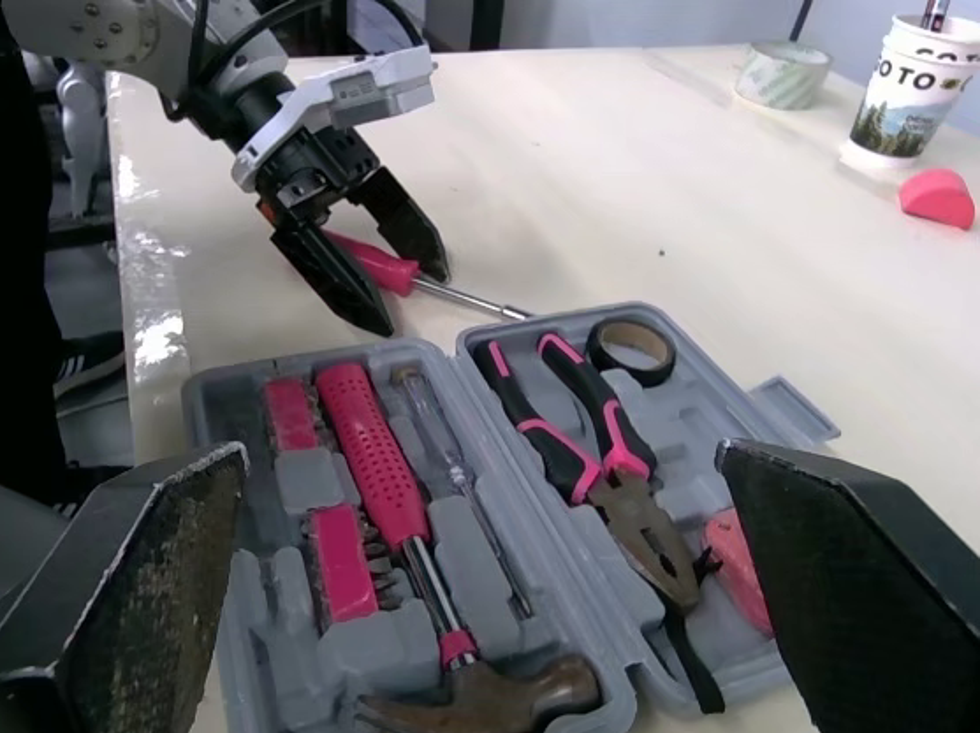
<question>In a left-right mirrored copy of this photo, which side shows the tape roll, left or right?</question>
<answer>left</answer>
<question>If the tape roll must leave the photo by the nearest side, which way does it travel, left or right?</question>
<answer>right</answer>
